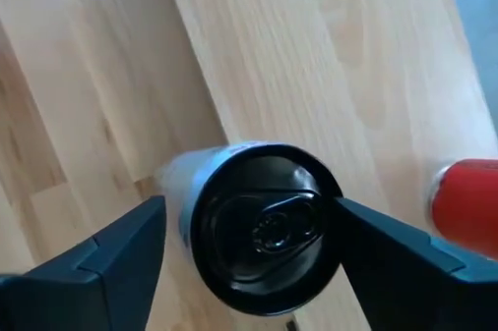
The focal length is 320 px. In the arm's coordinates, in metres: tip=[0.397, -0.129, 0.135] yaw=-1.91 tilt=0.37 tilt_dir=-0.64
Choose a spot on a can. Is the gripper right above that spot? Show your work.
Can: pixel (251, 192)
Spot straight below the gripper: (256, 209)
Gap right in the image: about -0.004 m
Gap up in the image: about 0.007 m
Image right, in the arm's axes = (cos(yaw), sin(yaw)) = (cos(-1.91), sin(-1.91)) = (-0.333, -0.943)
Image up, in the arm's axes = (-sin(yaw), cos(yaw)) = (0.943, -0.333)
Move = gap right * image right + gap up * image up = -0.004 * (-0.333, -0.943) + 0.007 * (0.943, -0.333) = (0.008, 0.001) m
Goal = tip + move = (0.397, -0.129) + (0.008, 0.001) = (0.405, -0.128) m
Length of the move = sqrt(0.008^2 + 0.001^2) = 0.008 m
Lined up (within 0.02 m)? 0.008 < 0.02, so yes
